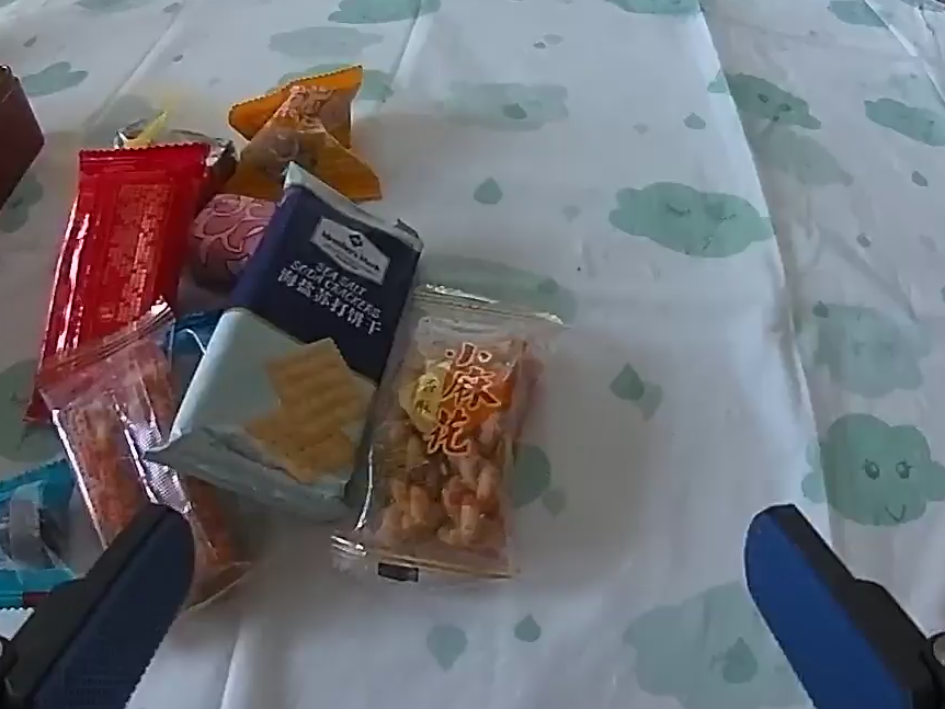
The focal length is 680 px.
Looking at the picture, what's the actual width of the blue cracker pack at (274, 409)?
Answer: Roughly 5.4 cm.
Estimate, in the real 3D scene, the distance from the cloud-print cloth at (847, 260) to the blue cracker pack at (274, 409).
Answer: It's about 24.0 cm.
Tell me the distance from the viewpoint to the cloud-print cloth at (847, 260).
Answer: About 26.2 cm.
